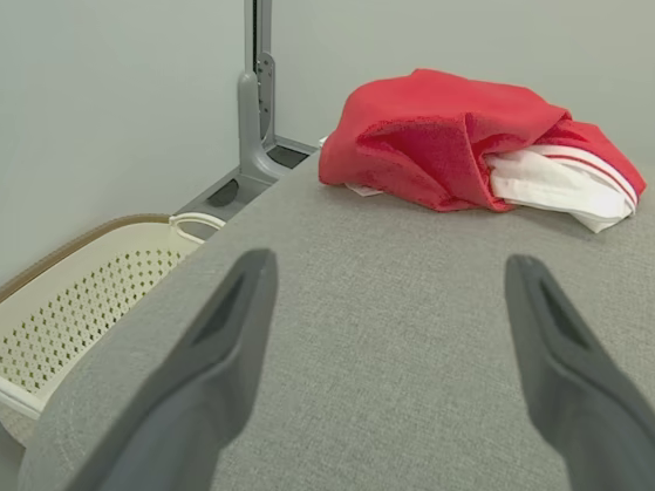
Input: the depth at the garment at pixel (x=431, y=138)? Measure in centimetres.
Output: 38.6 centimetres
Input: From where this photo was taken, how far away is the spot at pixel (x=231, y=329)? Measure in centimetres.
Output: 8.5 centimetres
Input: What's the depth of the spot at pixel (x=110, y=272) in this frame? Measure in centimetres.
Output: 74.4 centimetres
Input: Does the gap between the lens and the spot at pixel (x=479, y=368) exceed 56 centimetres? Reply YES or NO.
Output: NO
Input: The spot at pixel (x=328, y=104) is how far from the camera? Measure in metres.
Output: 1.060 metres
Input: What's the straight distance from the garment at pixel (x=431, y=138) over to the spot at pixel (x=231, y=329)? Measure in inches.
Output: 12.8 inches
